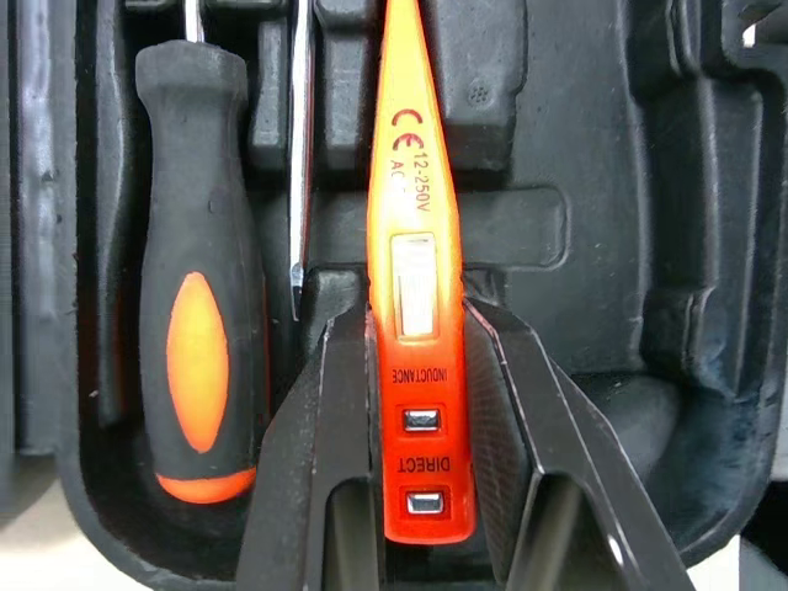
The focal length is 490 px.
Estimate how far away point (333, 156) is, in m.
0.11
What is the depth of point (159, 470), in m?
0.10
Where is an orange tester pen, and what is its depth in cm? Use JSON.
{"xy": [414, 186], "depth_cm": 9.6}
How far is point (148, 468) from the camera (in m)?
0.12
